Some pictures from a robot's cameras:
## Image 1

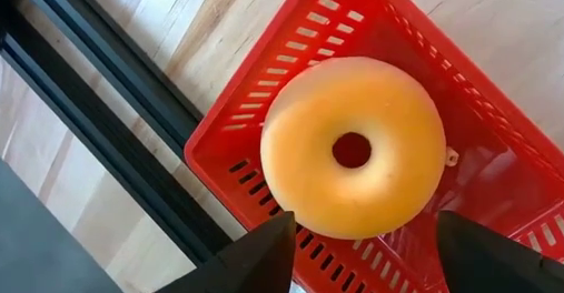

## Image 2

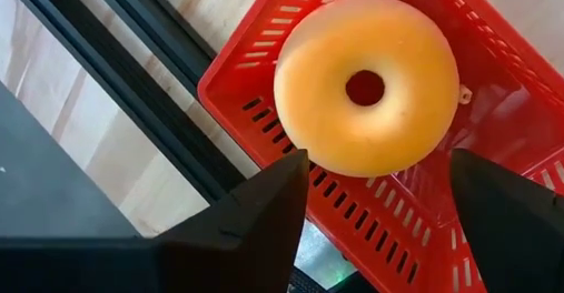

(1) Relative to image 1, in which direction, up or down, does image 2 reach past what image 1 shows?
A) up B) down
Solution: B)
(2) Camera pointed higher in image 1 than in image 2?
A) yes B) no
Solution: A)
